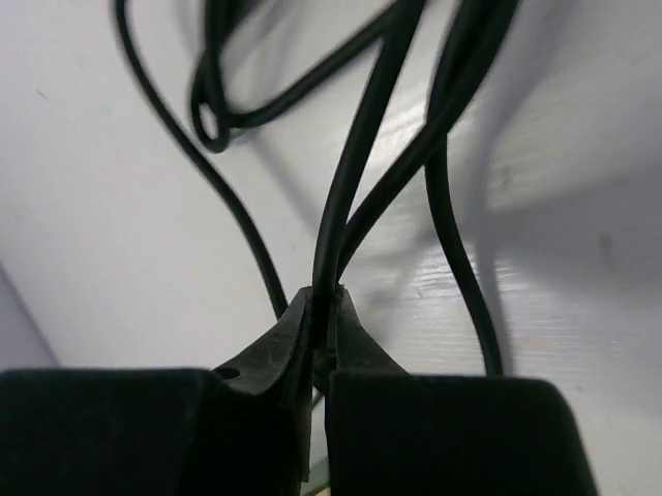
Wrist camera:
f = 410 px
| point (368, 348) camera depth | 9 cm. |
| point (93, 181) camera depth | 34 cm. |
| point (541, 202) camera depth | 13 cm. |
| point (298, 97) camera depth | 17 cm. |
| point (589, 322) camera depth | 14 cm. |
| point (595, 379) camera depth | 14 cm. |
